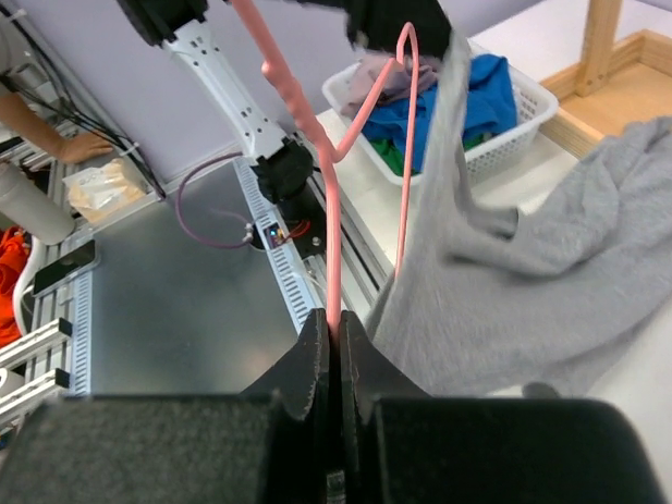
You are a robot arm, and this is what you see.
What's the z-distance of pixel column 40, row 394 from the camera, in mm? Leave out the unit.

661

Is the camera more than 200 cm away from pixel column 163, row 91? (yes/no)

no

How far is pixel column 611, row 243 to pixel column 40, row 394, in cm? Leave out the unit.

84.3

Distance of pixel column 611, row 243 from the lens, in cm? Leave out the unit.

50.6

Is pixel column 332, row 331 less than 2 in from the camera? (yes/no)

no

